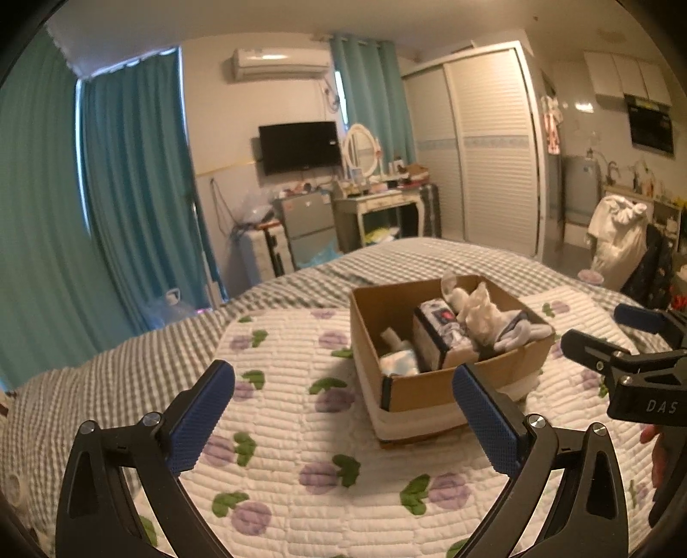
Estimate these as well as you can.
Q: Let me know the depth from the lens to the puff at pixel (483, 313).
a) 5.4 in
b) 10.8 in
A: b) 10.8 in
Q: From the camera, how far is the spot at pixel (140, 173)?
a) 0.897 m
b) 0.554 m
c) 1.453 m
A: c) 1.453 m
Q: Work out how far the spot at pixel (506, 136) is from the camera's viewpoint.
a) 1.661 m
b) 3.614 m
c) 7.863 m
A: a) 1.661 m
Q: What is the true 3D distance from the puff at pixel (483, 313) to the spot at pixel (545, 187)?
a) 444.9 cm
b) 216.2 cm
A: b) 216.2 cm
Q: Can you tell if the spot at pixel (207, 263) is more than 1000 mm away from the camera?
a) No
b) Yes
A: b) Yes
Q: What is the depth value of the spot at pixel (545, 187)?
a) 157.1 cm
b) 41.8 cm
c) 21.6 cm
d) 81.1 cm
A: a) 157.1 cm
